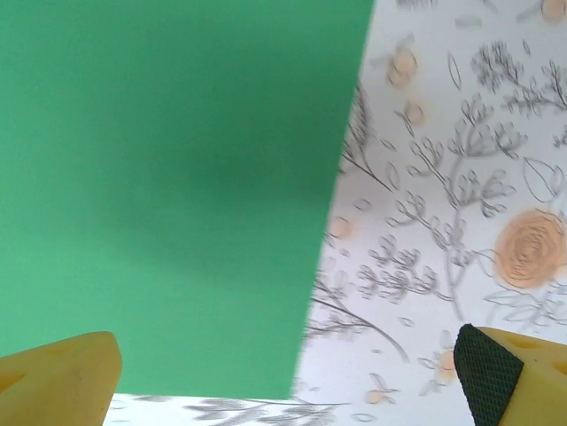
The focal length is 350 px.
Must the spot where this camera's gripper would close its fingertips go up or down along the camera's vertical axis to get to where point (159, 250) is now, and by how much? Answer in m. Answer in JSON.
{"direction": "up", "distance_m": 0.021}

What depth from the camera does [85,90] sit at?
11.9 centimetres

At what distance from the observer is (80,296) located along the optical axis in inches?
5.30

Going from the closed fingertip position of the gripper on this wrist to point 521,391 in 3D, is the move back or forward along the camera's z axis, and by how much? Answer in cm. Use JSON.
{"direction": "back", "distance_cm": 2.3}

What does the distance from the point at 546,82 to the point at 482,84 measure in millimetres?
30

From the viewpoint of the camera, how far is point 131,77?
0.394ft

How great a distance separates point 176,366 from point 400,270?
0.107m

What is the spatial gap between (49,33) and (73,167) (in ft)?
0.145

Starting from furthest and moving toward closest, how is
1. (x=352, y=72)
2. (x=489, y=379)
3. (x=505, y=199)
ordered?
1. (x=505, y=199)
2. (x=352, y=72)
3. (x=489, y=379)

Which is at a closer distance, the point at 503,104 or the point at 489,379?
the point at 489,379

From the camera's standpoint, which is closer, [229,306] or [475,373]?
[475,373]

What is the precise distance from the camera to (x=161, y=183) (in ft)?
0.426

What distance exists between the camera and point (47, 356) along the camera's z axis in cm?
7.5

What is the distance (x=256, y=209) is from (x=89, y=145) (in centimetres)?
6.4

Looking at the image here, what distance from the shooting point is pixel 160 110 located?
12.4 cm

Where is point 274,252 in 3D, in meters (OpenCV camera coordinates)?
(-0.005, 0.016, 0.143)

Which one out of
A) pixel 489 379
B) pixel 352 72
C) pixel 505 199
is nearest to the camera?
pixel 489 379

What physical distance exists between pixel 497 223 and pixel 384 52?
92 millimetres

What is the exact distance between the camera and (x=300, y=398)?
16.2 cm

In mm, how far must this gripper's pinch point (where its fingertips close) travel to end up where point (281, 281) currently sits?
54

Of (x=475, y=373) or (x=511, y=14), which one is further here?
(x=511, y=14)

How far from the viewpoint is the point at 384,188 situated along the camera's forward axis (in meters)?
0.144

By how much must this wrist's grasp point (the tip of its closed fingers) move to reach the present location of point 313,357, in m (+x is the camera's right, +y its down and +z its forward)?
(0.011, 0.030, 0.064)

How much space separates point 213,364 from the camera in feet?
0.493

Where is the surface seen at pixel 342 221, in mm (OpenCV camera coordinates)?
(23, 4, 145)

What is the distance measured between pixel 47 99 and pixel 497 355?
0.153m

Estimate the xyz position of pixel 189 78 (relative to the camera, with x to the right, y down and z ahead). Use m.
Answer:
(-0.035, -0.048, 0.123)
